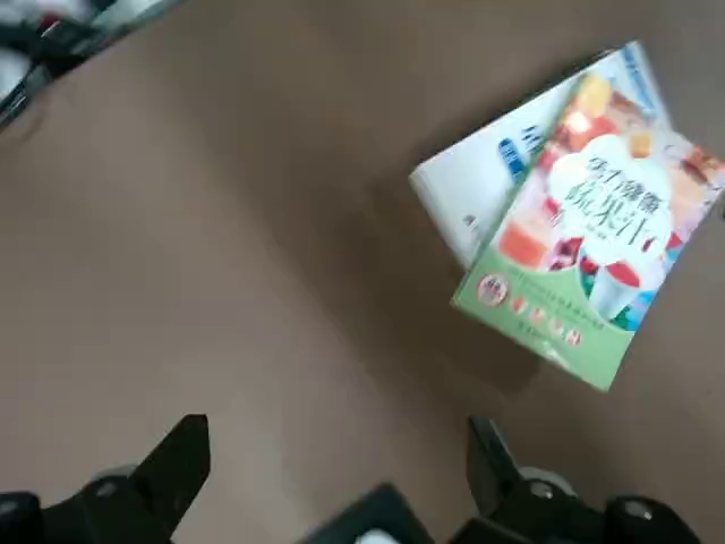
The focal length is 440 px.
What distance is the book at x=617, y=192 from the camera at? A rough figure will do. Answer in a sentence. I'd say 0.42 m.
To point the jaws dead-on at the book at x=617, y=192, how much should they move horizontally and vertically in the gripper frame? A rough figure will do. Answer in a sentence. Move 0.25 m to the right and 0.10 m up to align with the book at x=617, y=192.
